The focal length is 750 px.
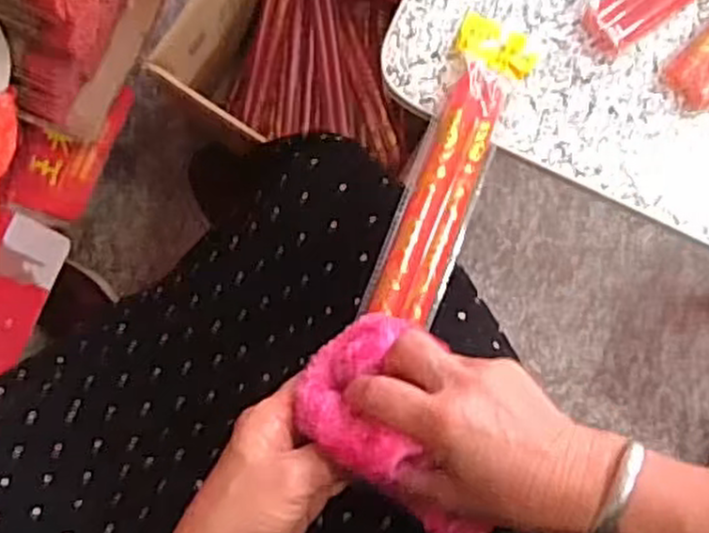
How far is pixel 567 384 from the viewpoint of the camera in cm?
112.3

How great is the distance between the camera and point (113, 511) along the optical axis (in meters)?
0.577

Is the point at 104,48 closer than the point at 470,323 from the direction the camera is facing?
No

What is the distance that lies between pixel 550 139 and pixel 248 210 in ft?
0.981

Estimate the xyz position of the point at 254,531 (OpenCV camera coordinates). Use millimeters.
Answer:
(-49, 130, 379)

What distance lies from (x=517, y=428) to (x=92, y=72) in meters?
0.763

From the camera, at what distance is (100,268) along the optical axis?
113.1 cm

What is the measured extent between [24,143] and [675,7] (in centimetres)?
76.8

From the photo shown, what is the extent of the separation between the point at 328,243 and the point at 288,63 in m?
0.544

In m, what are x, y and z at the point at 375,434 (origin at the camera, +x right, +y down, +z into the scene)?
(0.011, 0.084, 0.382)

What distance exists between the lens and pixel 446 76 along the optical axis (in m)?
0.502

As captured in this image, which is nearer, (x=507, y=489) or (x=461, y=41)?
(x=507, y=489)

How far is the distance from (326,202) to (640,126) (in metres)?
0.238

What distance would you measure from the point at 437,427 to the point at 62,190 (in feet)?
2.427

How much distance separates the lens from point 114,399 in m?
0.674

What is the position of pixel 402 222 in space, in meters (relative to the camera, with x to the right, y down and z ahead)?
(0.030, -0.028, 0.469)

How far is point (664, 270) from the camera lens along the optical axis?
1.132 meters

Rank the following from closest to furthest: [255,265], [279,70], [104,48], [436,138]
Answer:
[436,138] → [255,265] → [104,48] → [279,70]

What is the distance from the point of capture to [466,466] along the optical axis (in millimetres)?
365

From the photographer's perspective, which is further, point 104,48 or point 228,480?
point 104,48

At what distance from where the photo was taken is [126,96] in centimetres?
96.9

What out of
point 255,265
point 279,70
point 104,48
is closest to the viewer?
point 255,265

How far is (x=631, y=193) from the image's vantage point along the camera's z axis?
1.644 feet
